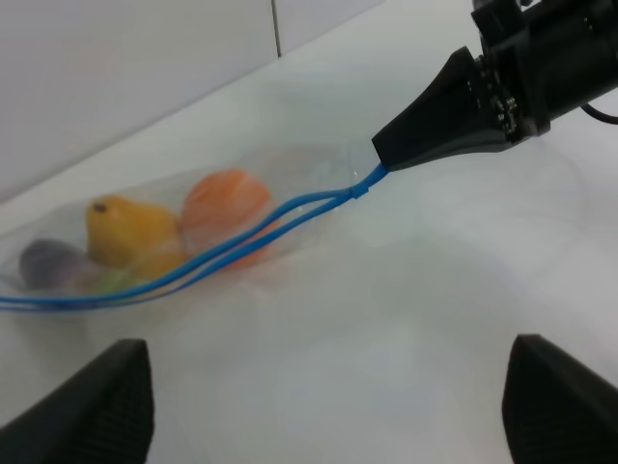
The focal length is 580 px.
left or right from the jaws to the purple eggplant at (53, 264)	left
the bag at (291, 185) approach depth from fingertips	43 centimeters
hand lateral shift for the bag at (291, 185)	left 2 centimeters
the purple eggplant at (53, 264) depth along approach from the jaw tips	34 centimeters
